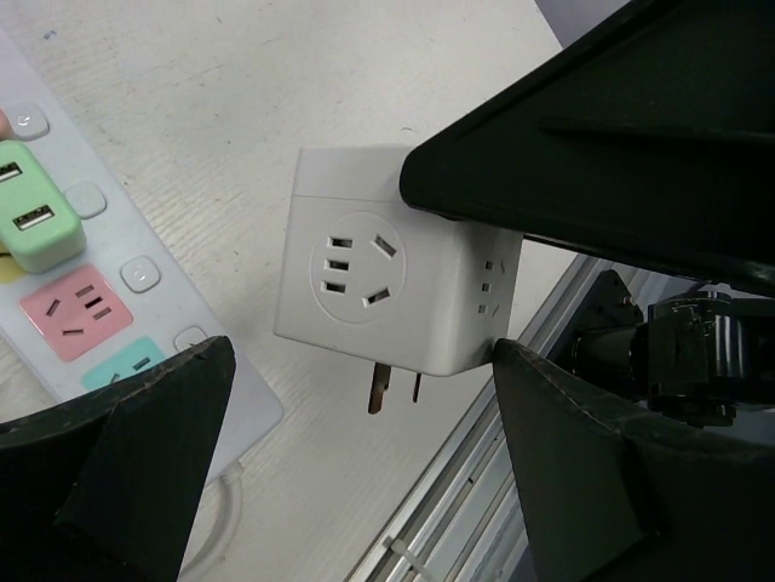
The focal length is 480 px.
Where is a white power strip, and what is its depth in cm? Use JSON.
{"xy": [115, 261], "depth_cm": 22.4}
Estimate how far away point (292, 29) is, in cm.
32.7
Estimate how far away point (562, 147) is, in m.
0.100
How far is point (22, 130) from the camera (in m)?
0.211
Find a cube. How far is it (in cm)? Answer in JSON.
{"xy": [388, 273], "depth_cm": 12.4}
